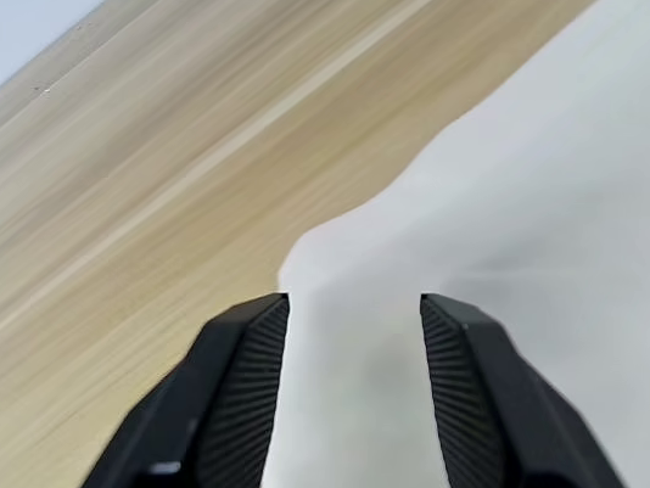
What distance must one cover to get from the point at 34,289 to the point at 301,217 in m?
0.147

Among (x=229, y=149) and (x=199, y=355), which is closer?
(x=199, y=355)

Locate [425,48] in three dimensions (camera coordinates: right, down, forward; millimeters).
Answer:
(52, -101, 192)

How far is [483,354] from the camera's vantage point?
61mm

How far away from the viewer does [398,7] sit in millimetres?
211

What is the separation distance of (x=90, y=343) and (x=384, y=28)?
0.218 metres

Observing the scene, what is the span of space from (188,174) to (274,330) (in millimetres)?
145

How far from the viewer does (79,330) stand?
0.177 meters

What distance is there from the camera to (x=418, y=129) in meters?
0.171

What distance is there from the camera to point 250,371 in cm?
6.8

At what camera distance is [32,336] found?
185 mm

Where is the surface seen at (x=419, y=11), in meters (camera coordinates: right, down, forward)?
(0.052, -0.127, 0.205)

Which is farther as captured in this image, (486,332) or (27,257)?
(27,257)

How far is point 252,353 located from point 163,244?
134mm

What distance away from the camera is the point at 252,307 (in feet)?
0.270

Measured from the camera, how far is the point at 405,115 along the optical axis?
17.7 cm

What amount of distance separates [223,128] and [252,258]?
87mm

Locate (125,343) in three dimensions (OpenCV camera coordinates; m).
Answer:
(-0.087, 0.044, 0.166)

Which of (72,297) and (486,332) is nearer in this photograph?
(486,332)

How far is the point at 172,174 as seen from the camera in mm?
206

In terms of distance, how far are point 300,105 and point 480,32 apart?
0.098 metres
